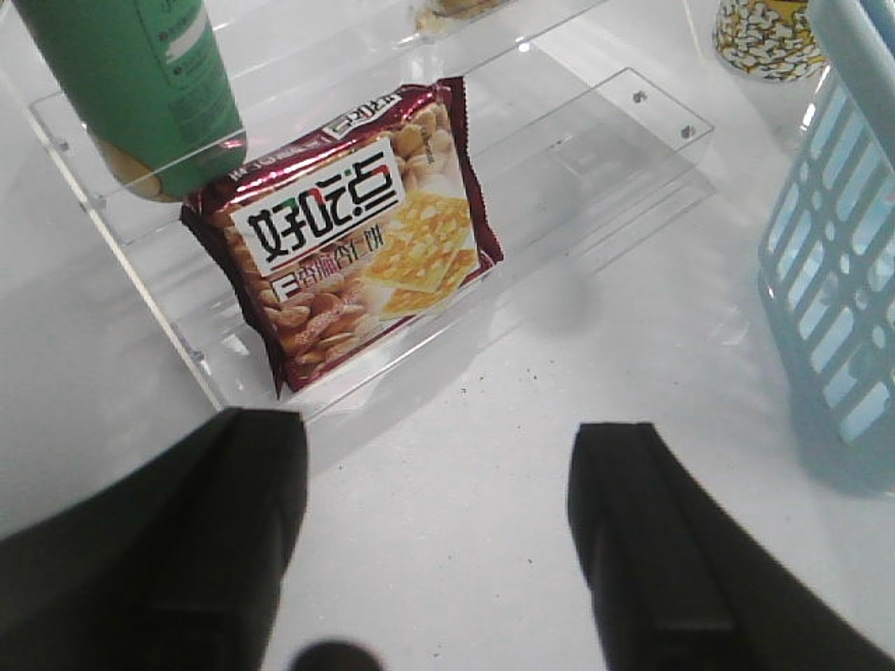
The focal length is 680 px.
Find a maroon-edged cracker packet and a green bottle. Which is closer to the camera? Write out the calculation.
Maroon-edged cracker packet: pixel (350, 231), depth ≈ 32.5 cm
Green bottle: pixel (137, 66), depth ≈ 26.6 cm
Compare the depths: 26.6 < 32.5
Closer to the camera: green bottle
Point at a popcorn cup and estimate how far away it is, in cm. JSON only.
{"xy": [762, 35], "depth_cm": 48.9}
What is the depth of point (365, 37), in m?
0.549
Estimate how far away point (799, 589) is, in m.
0.076
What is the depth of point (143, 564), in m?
0.076
